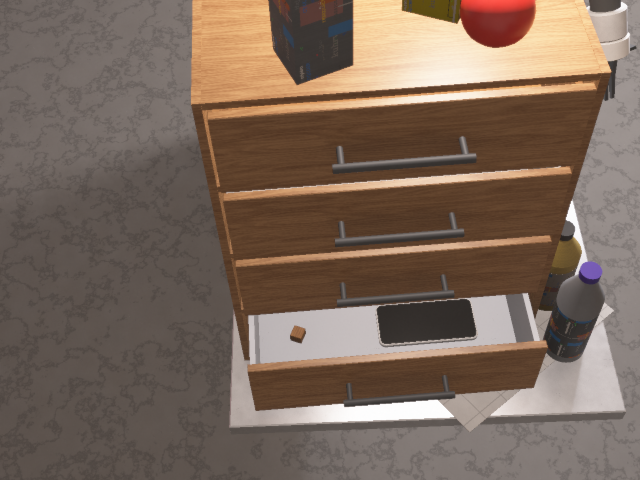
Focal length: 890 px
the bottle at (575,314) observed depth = 4.2 feet
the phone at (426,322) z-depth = 4.6 feet
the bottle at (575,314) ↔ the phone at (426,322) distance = 0.8 feet
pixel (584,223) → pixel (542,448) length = 2.4 feet
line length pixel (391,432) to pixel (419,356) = 3.6 feet
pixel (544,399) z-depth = 4.4 feet
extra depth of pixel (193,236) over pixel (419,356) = 4.7 feet
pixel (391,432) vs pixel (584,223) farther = Pixel (584,223)
